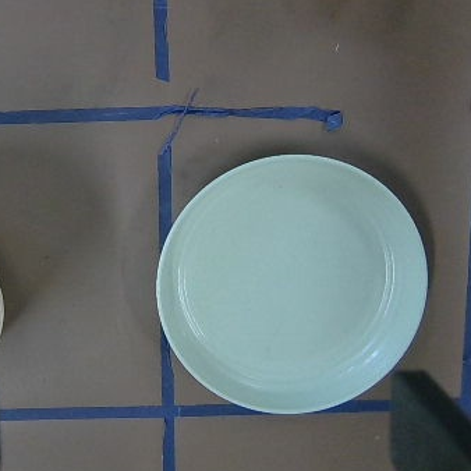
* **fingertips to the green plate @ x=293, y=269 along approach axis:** 0.327 meters
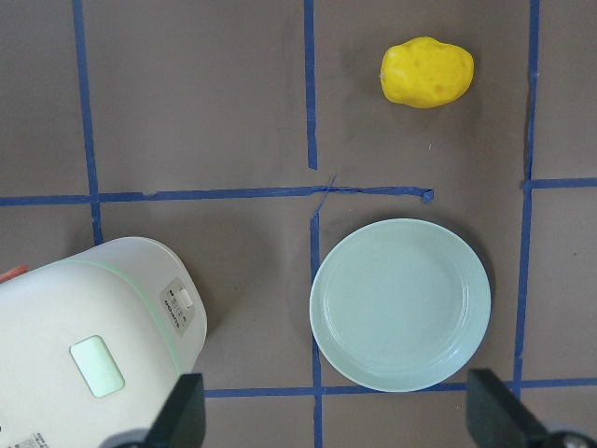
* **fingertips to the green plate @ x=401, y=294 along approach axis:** 0.327 meters
